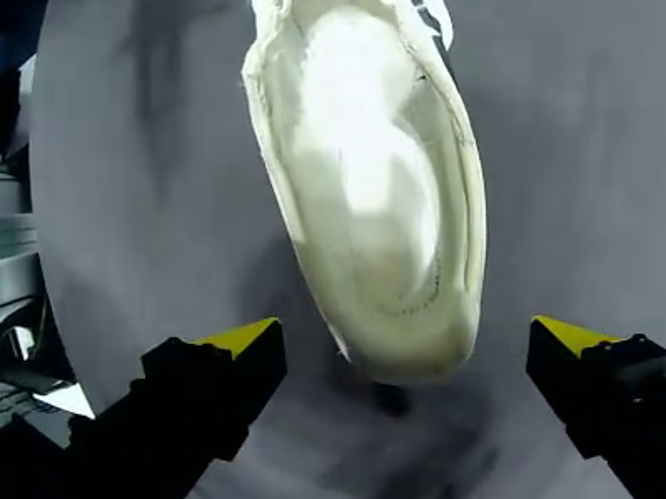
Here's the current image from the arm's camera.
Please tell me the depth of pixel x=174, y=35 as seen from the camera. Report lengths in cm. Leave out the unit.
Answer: 21.7
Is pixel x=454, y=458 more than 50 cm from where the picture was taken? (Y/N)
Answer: N
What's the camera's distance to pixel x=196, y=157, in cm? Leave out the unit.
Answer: 22.6
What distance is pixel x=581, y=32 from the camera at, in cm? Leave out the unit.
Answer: 16.5
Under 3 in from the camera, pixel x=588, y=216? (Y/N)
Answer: N
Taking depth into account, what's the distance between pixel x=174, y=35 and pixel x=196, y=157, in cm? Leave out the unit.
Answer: 10.1
